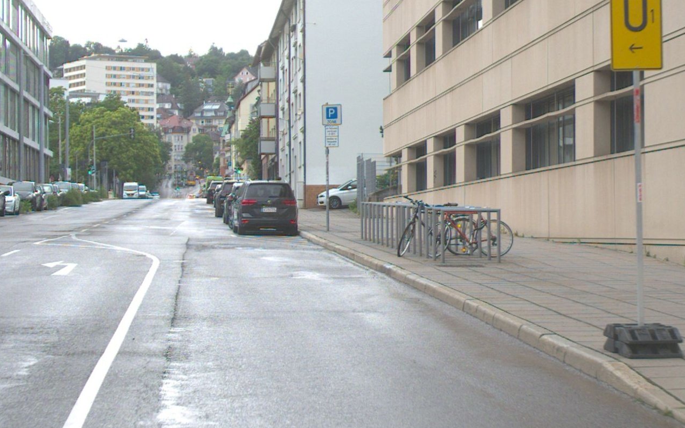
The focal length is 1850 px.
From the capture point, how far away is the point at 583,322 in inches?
698

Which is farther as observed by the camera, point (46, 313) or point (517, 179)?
point (517, 179)

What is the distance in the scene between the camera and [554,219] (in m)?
43.0

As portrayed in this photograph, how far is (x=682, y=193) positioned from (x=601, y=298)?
10892 millimetres

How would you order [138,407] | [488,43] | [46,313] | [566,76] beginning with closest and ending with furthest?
[138,407], [46,313], [566,76], [488,43]

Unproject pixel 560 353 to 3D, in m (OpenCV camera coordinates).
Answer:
(1.88, 1.20, 15.93)

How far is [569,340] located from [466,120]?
41949 mm

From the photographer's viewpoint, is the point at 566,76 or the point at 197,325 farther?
the point at 566,76

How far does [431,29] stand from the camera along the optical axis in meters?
66.8

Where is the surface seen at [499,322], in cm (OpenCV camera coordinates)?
(163, 111, 1922)

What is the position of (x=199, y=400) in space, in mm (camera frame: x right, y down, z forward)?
(-974, 1259, 12550)

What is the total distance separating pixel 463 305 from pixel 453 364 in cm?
663

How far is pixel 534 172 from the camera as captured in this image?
4554 cm

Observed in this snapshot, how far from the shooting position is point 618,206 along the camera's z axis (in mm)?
36396

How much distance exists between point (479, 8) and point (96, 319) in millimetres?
39022

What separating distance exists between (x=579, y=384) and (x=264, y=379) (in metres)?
2.37

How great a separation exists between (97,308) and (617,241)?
17434 millimetres

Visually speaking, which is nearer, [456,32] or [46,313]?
[46,313]

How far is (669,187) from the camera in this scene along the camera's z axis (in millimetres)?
32012

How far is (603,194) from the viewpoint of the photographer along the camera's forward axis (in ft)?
123

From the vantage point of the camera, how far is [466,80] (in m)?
57.6

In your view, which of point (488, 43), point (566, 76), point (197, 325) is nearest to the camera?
point (197, 325)

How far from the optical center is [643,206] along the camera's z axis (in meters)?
33.9
